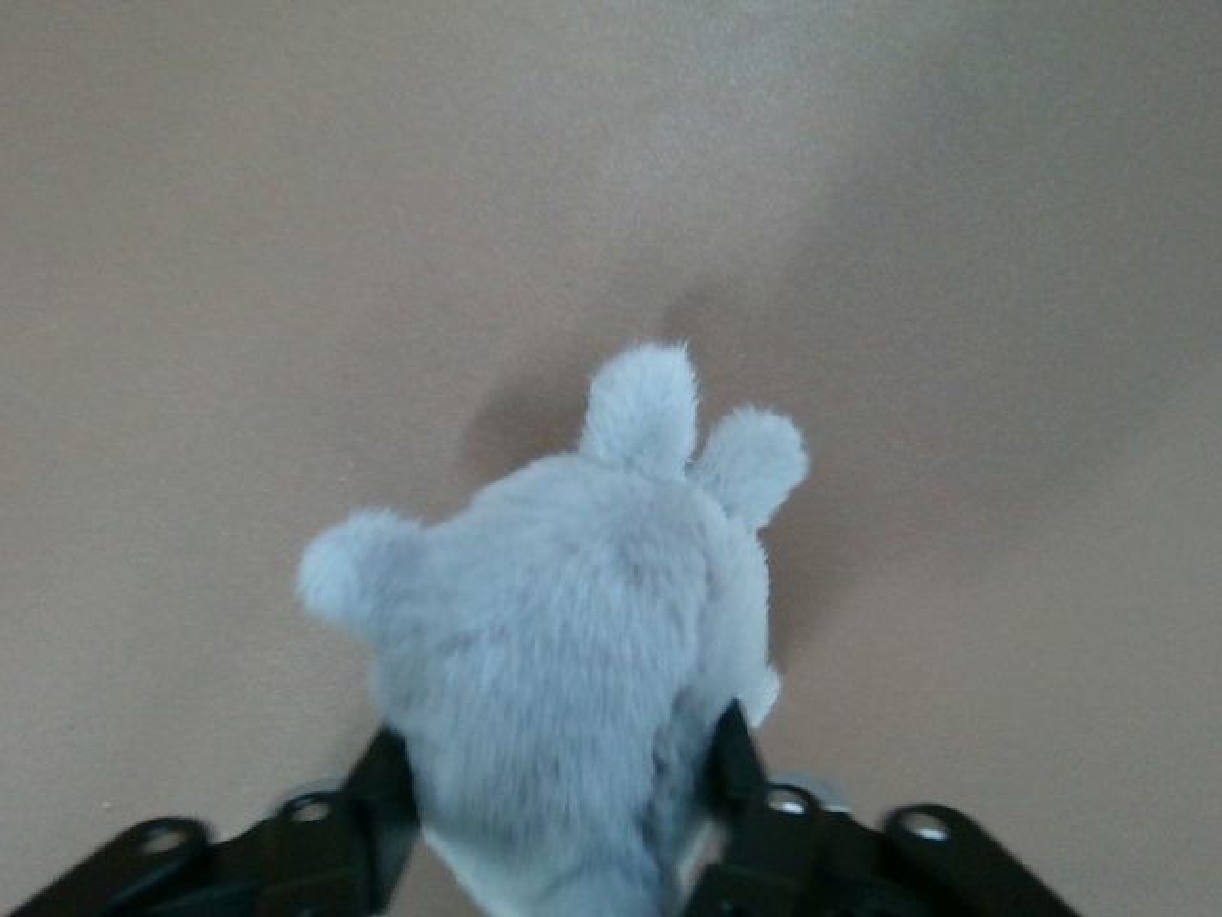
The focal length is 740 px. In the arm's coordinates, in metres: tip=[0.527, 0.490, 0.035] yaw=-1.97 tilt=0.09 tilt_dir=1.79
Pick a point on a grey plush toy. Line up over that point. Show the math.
Grey plush toy: pixel (566, 631)
Where the gripper would land: (566, 730)
Offset right in the image ≈ 0.005 m
Offset up in the image ≈ 0.036 m
Image right, in the arm's axes = (cos(yaw), sin(yaw)) = (cos(-1.97), sin(-1.97)) = (-0.389, -0.921)
Image up, in the arm's axes = (-sin(yaw), cos(yaw)) = (0.921, -0.389)
Move = offset right · image right + offset up · image up = 0.005 · (-0.389, -0.921) + 0.036 · (0.921, -0.389) = (0.031, -0.019) m
Goal = tip + move = (0.527, 0.490) + (0.031, -0.019) = (0.558, 0.471) m
Length of the move = √(0.031² + (-0.019)²) = 0.036 m
Already lined up (within 0.02 m)? 0.036 ≥ 0.02, so no
